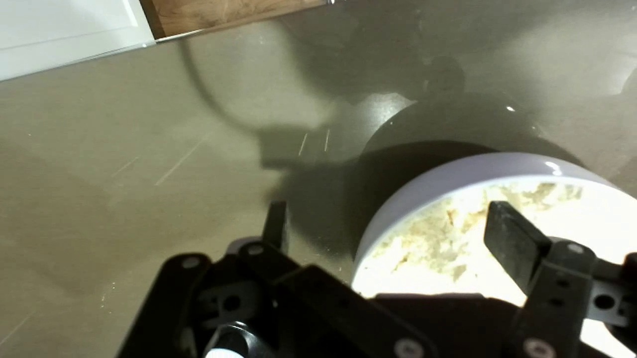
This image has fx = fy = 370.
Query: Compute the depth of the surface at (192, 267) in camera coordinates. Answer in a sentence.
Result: The depth is 10.4cm.
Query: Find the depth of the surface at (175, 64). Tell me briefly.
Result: Looks like 22.0cm.
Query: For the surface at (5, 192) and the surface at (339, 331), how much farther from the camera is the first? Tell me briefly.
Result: About 20.4cm.
